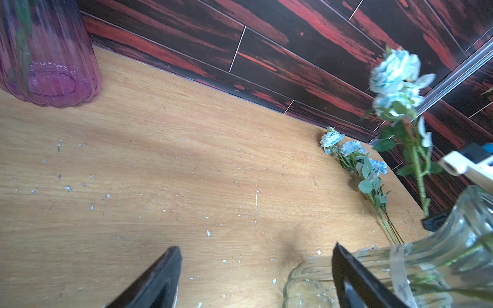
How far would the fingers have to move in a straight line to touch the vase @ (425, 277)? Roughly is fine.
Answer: Around 5 in.
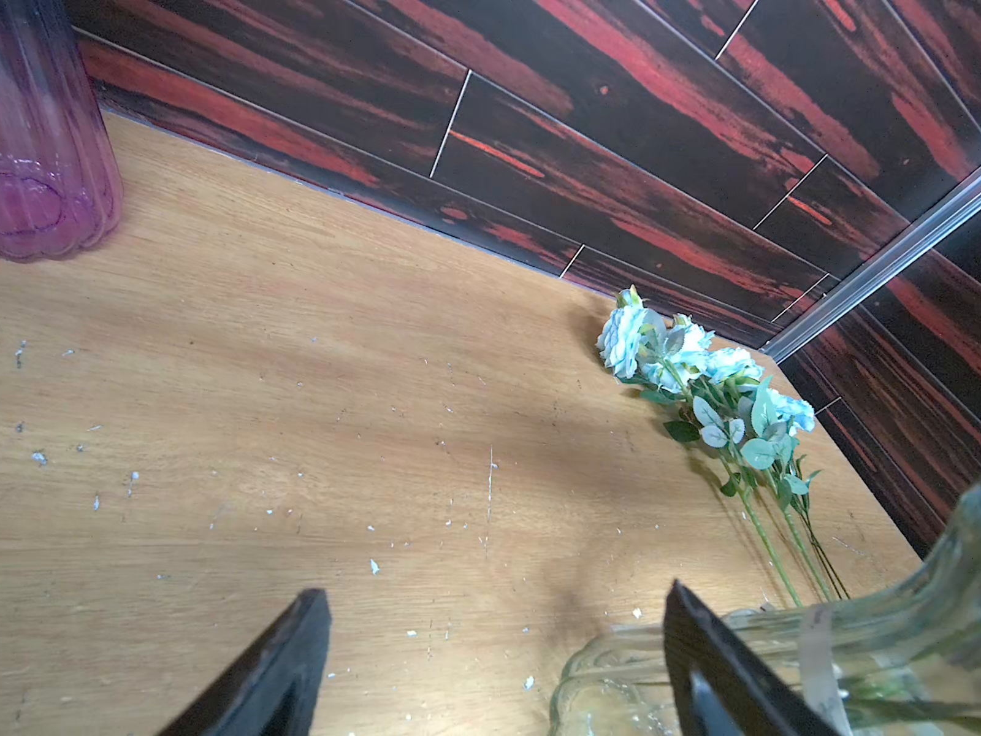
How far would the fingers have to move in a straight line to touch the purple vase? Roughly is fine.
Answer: Around 12 in.
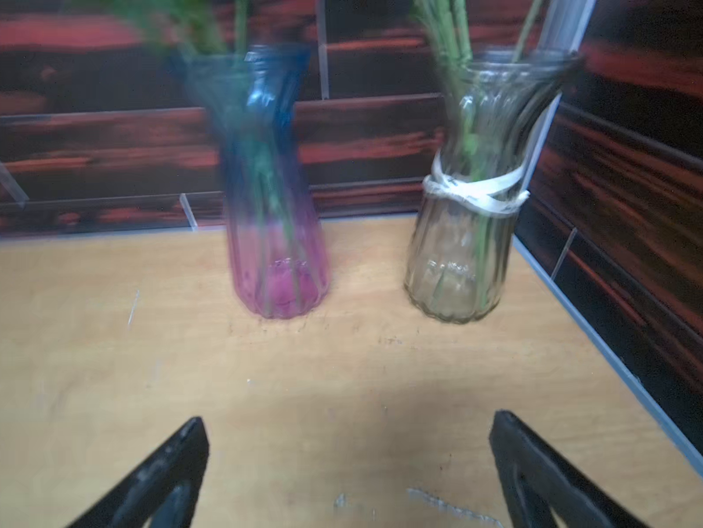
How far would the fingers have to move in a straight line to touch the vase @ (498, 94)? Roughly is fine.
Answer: Around 9 in.
